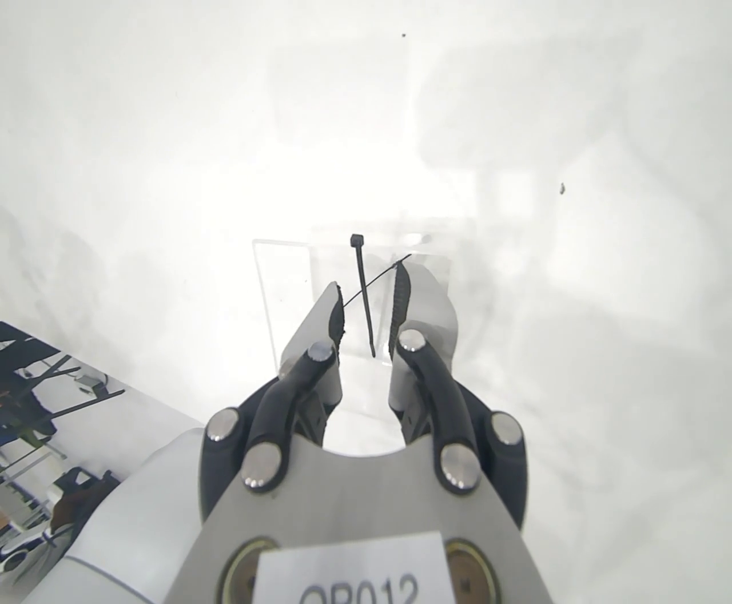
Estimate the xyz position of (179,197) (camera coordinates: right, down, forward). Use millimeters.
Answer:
(-136, -66, 181)

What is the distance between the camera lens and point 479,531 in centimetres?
4.9

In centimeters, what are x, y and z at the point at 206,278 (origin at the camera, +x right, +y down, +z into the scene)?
(-13.0, -0.9, 20.2)

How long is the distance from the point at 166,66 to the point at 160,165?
0.058 m

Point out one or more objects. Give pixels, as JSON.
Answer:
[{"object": "clear plastic holder", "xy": [286, 298]}, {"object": "thinner black strand", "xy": [380, 275]}]

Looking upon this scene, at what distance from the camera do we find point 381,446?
0.203 metres

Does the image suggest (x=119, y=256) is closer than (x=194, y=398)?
Yes

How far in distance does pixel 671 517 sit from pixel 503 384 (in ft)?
0.379

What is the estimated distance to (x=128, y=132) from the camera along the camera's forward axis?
0.571 feet

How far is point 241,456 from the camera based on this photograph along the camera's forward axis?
6.3cm

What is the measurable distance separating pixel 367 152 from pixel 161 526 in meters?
0.563

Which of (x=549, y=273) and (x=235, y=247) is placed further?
(x=235, y=247)

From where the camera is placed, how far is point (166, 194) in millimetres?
183

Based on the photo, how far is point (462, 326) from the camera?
5.78 inches

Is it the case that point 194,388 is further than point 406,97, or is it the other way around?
point 194,388

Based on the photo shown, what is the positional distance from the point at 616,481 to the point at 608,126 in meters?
0.187

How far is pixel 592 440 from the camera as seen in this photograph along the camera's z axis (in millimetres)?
145

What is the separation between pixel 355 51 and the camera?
0.115 meters
